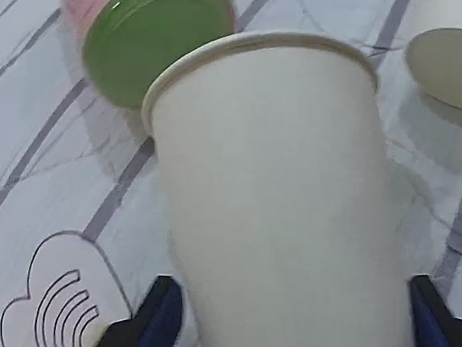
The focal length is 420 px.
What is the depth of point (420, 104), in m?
0.165
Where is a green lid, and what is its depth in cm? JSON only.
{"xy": [158, 19], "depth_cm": 13.7}
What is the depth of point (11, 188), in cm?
16.2
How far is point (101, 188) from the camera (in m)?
0.158
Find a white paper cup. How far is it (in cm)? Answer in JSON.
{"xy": [266, 126], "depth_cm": 9.0}
